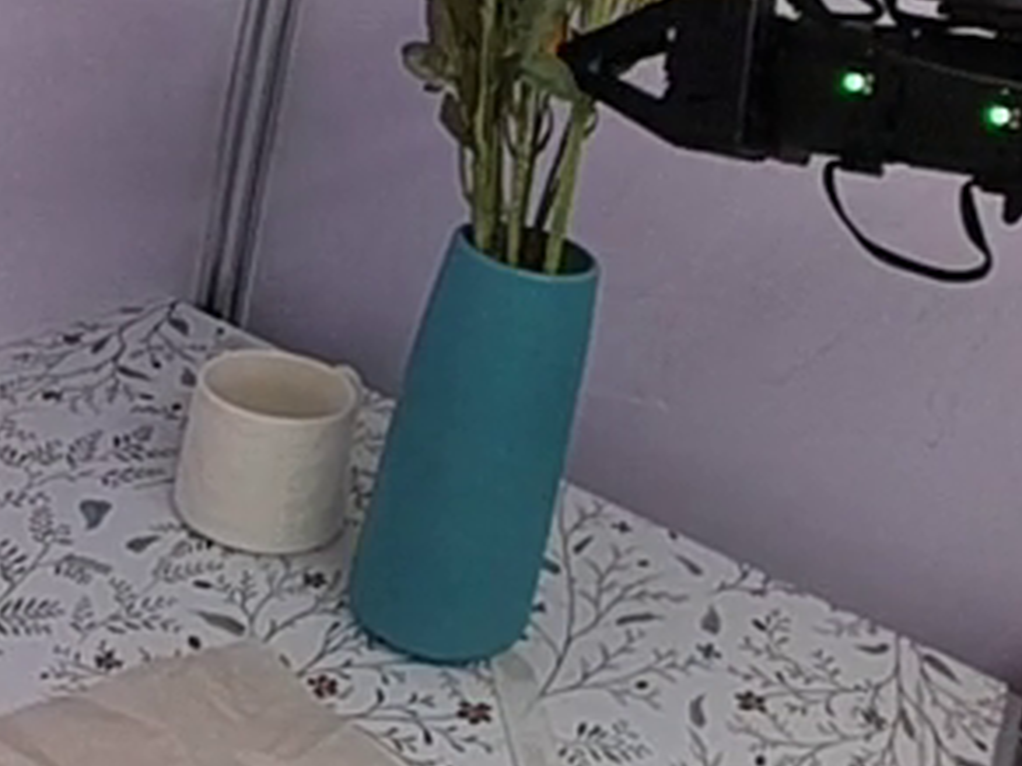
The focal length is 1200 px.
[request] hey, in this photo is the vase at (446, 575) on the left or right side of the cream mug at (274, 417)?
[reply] right
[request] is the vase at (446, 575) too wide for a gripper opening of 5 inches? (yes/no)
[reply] no
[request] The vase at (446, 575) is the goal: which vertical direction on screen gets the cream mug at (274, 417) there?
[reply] down
